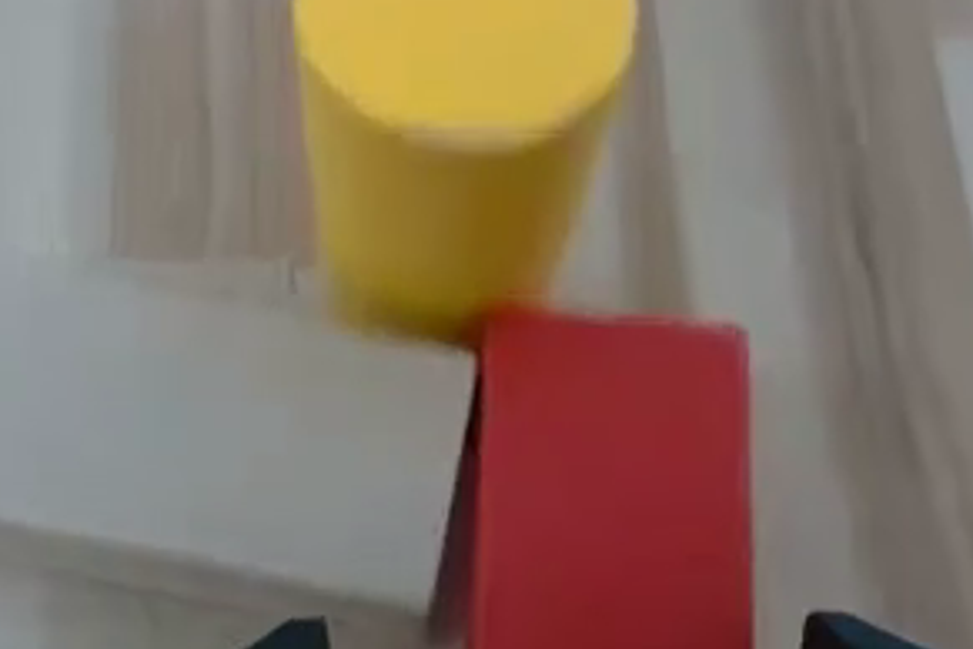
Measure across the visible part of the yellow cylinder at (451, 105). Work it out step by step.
True span: about 2.8 cm
Endpoints: (302, 105), (613, 105)
Span in pixels = 613 - 302 = 311 px
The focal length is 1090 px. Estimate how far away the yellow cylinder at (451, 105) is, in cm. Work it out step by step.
Distance from the camera = focal length * true span / span in pixels = 1090 * 2.8 / 311 = 9.8 cm
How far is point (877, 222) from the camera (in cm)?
16.0
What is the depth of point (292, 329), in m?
0.117
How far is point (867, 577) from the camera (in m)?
0.144
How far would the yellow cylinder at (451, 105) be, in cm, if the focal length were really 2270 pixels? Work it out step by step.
Distance from the camera = focal length * true span / span in pixels = 2270 * 2.8 / 311 = 20.4 cm
